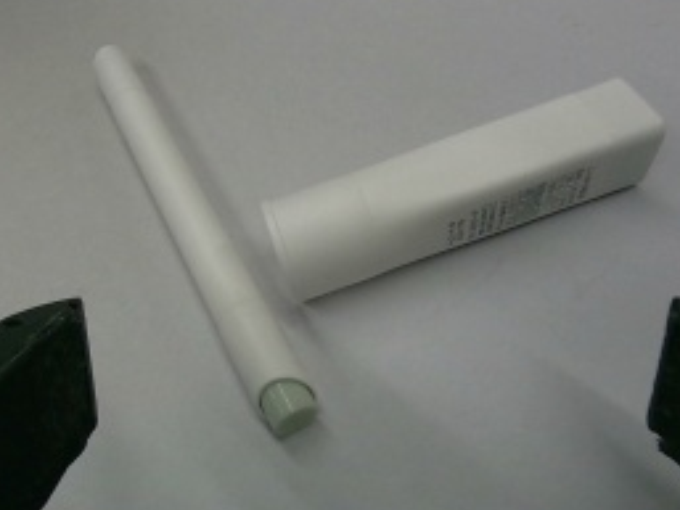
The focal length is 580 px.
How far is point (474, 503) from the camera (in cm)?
10.8
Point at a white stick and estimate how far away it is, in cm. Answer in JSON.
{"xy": [260, 355], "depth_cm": 12.1}
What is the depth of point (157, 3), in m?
0.219
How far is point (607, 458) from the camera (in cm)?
10.7
